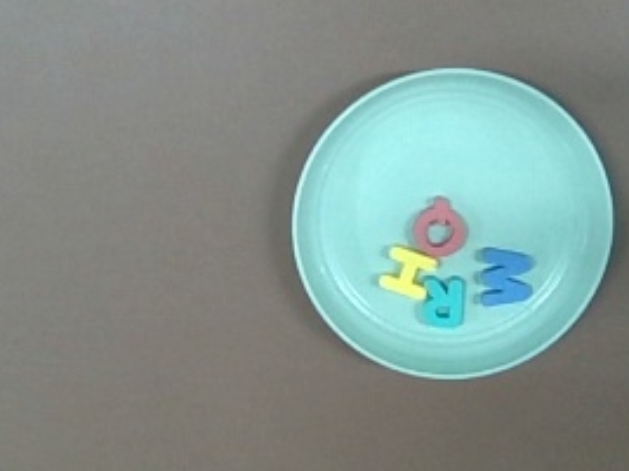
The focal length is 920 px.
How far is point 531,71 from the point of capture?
57.0cm

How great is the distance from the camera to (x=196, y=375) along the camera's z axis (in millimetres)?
627

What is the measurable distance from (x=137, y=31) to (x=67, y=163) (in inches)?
3.85

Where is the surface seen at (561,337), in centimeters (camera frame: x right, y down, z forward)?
(16.5, 6.8, 61.2)

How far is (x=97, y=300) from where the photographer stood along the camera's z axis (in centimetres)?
61.6

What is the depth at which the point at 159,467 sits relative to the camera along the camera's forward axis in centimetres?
64.4

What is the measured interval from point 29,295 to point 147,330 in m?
0.082

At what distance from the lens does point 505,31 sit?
1.852ft

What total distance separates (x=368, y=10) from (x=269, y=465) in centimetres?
31.6

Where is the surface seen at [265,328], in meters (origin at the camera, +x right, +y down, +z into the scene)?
(-0.033, 0.062, 0.617)

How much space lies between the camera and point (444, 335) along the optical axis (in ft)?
1.984

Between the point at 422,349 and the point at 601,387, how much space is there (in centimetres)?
12.8

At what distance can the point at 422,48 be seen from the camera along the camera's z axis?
56.9 centimetres

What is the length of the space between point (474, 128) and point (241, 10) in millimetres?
165

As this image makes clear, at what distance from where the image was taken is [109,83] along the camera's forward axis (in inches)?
22.85

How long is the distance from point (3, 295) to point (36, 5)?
0.194 m

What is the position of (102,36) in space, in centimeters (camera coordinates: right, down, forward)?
(-13.4, -12.6, 57.3)

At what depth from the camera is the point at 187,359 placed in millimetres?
624
